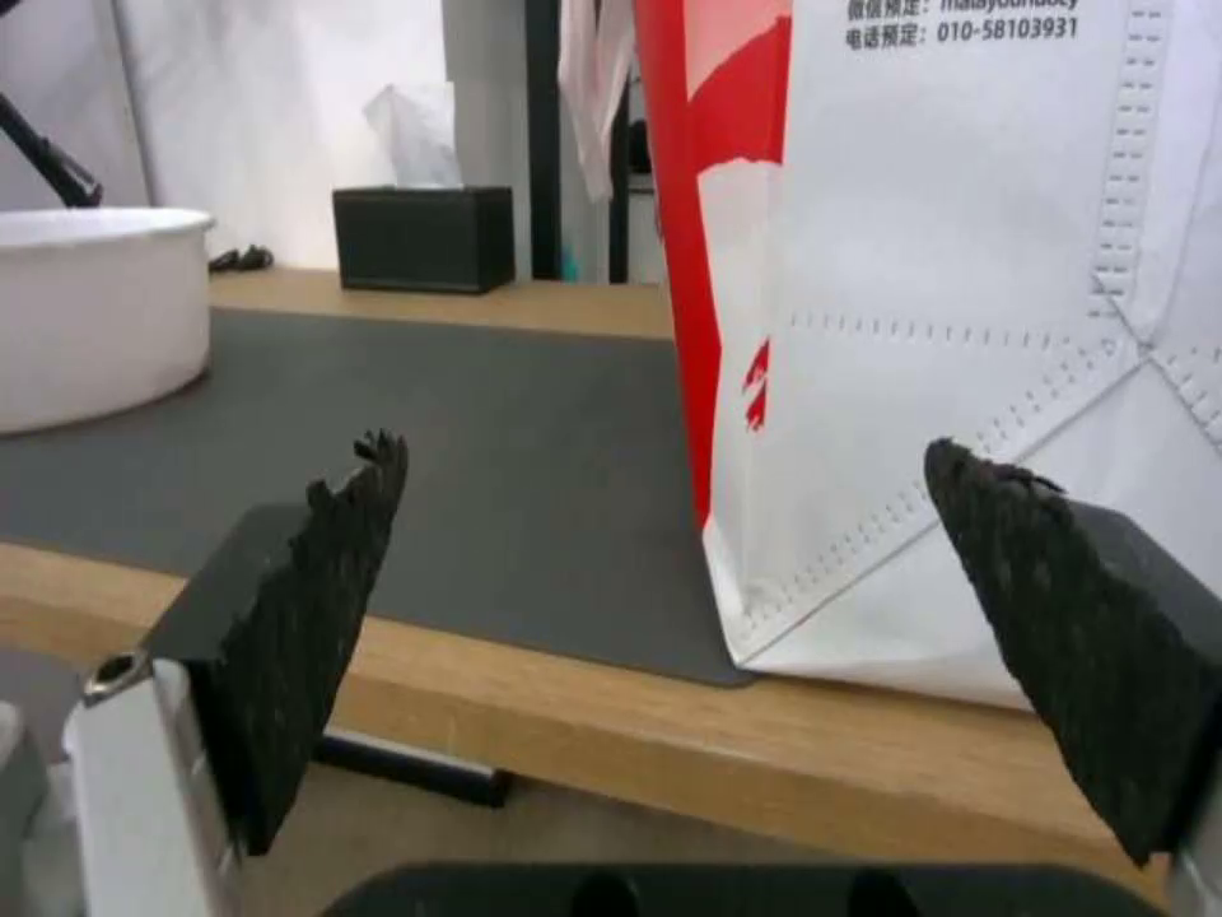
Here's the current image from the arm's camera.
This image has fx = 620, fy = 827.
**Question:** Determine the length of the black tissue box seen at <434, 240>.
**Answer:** Probably 22.9cm.

